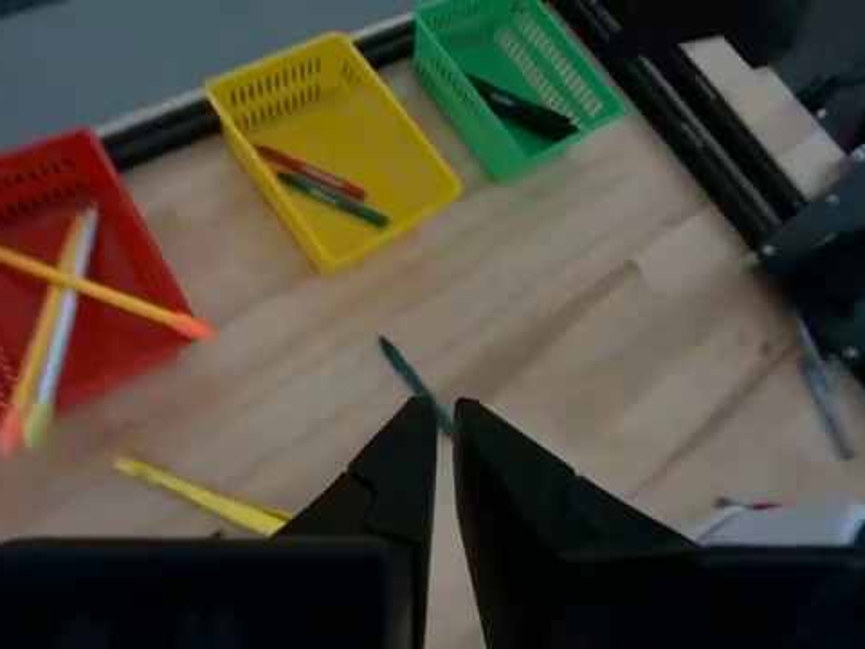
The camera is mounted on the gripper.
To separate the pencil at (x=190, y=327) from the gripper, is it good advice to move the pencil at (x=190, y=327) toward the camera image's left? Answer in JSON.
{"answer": "yes"}
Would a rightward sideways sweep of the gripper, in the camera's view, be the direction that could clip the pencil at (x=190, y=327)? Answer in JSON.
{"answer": "no"}
